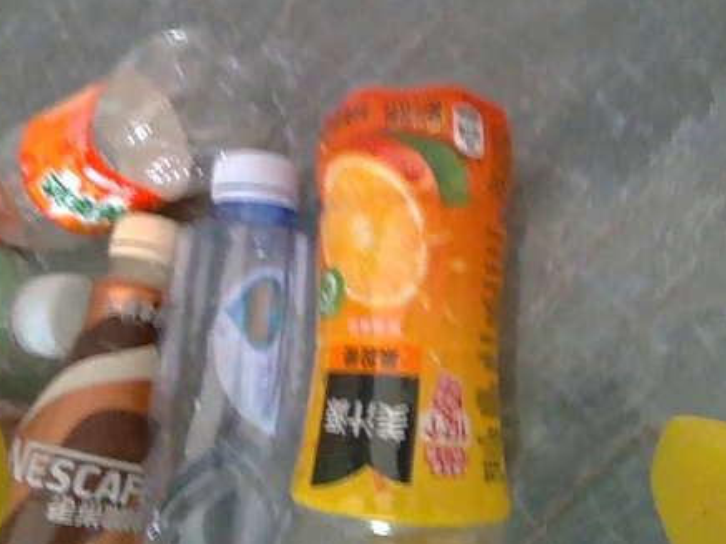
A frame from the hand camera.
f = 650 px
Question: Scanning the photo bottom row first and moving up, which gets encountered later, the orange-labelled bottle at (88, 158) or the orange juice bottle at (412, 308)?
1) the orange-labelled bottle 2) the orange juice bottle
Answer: 1) the orange-labelled bottle

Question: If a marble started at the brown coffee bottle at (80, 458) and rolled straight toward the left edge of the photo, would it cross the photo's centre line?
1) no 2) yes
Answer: 1) no

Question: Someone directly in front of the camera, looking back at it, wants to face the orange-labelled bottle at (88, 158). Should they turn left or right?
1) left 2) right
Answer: 2) right

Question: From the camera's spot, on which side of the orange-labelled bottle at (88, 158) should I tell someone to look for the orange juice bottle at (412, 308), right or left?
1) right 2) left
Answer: 1) right

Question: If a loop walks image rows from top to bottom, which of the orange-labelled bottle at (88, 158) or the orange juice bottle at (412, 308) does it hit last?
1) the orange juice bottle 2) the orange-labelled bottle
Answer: 1) the orange juice bottle

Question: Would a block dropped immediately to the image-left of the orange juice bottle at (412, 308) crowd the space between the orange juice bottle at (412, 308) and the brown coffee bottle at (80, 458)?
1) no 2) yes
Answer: 2) yes

